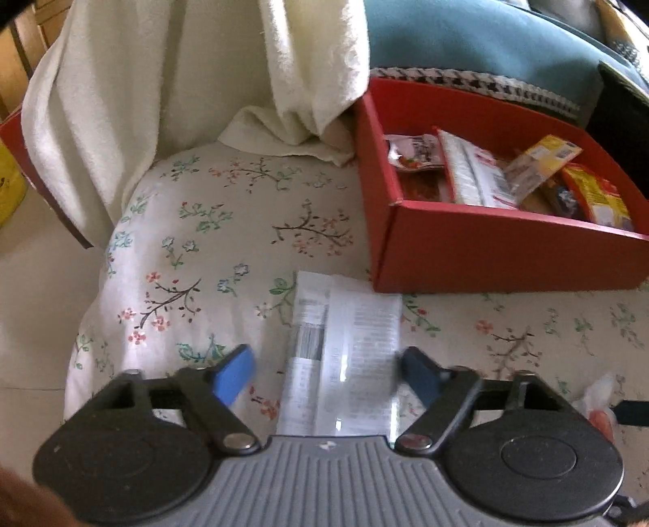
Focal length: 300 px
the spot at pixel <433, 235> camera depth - 135 mm.
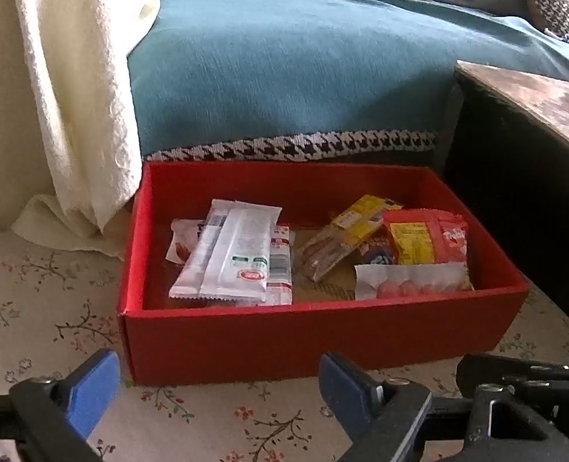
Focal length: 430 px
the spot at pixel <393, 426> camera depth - 78 mm.
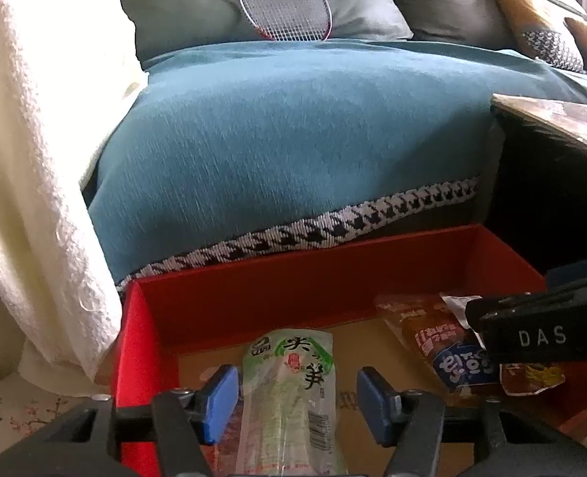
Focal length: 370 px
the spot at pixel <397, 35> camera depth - 837 mm.
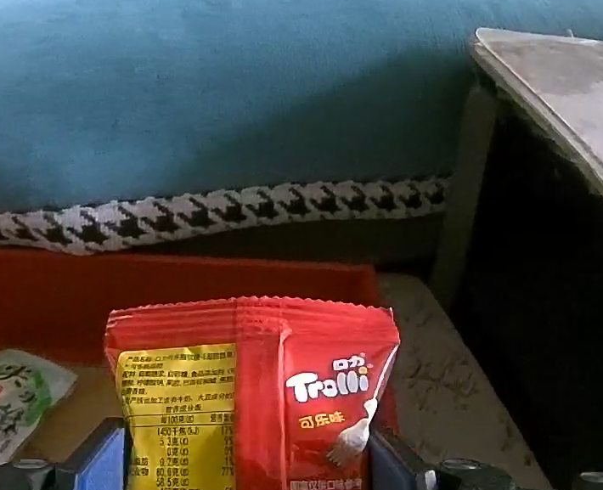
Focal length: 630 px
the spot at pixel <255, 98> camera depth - 297 mm.
